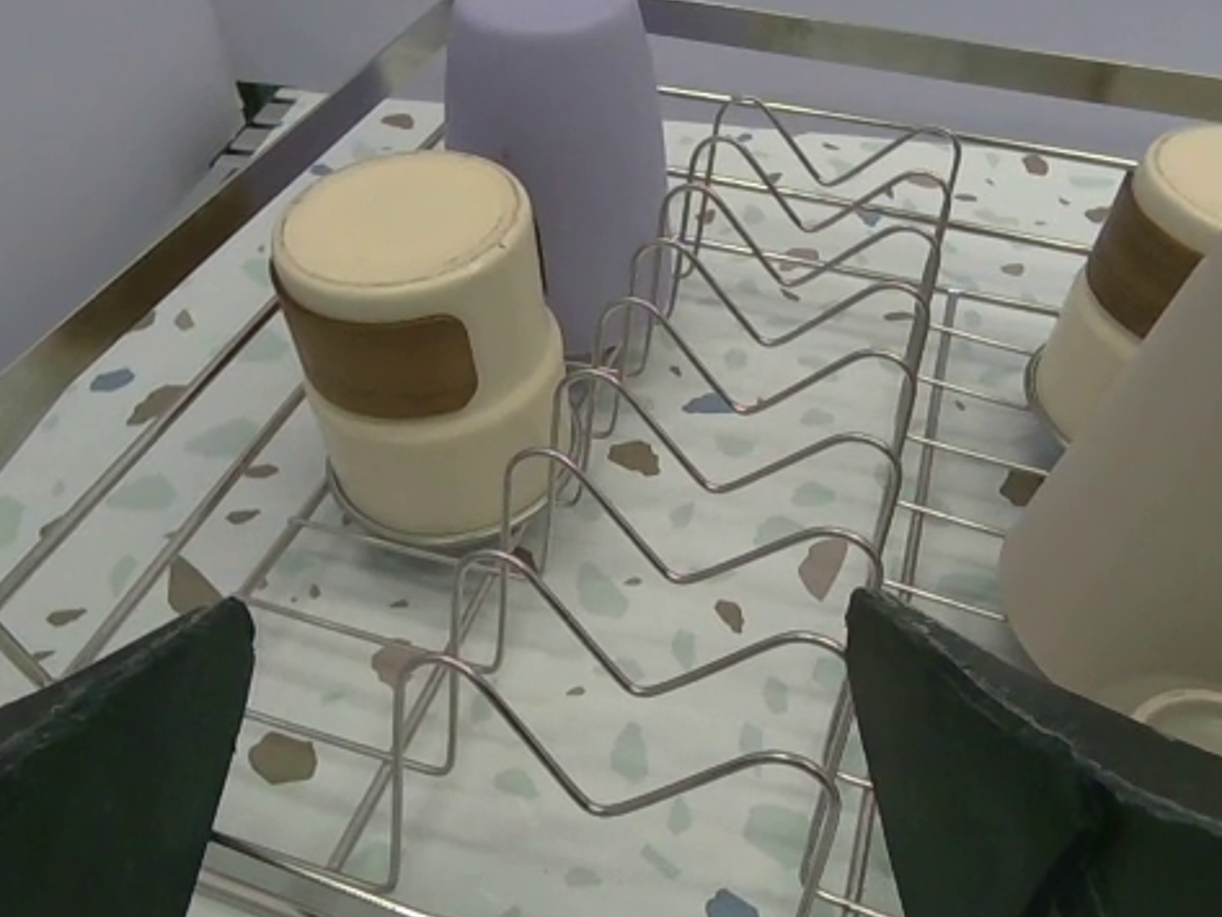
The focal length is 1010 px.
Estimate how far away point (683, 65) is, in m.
0.51
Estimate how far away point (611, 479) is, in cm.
33.7
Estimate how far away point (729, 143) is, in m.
0.49
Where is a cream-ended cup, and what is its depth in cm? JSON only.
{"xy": [404, 262], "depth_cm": 23.5}
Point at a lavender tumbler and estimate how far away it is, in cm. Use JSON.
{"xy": [554, 96], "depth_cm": 28.2}
